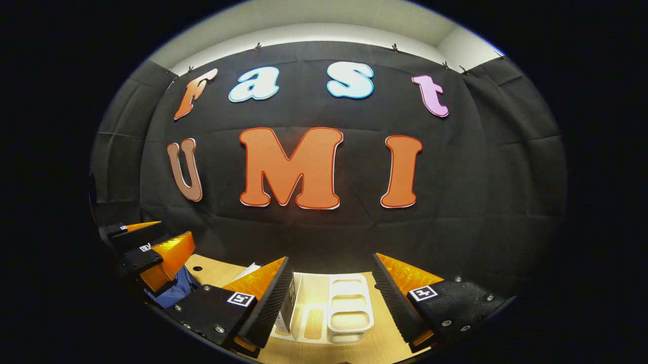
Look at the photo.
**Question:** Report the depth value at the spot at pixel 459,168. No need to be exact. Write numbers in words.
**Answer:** fifty-six centimetres

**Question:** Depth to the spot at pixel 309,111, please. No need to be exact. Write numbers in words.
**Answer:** fifty-two centimetres

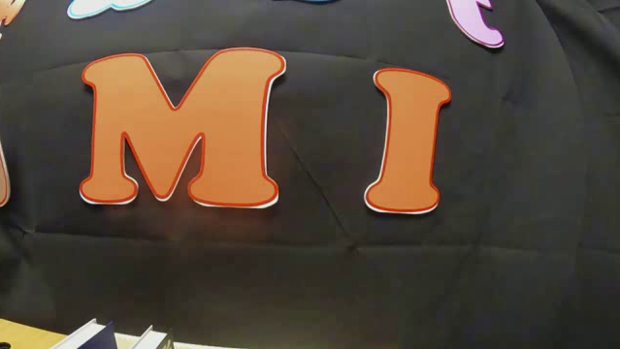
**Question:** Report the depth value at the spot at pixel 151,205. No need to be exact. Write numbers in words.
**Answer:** forty-eight centimetres

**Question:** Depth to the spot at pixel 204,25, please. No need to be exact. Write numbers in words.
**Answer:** forty-nine centimetres

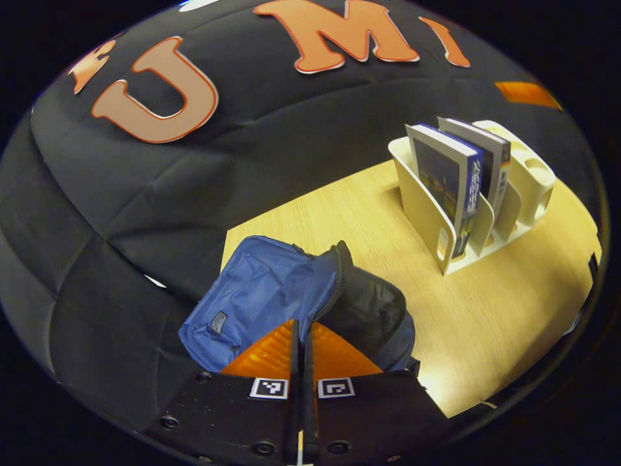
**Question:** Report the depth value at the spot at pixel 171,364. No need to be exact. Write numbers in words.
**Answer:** forty-seven centimetres

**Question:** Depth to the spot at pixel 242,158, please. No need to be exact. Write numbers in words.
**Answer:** fifty-two centimetres

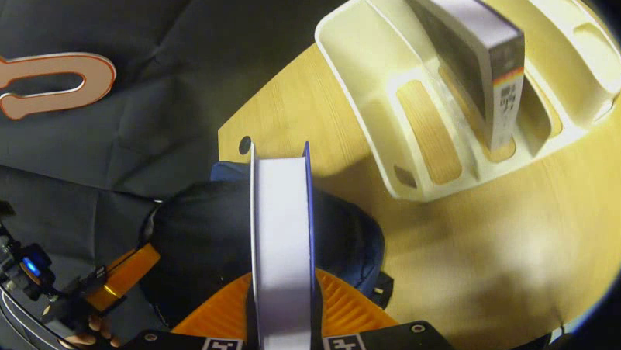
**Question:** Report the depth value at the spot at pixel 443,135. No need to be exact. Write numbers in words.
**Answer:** thirty-two centimetres

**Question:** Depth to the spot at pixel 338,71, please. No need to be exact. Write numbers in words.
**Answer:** twenty-six centimetres

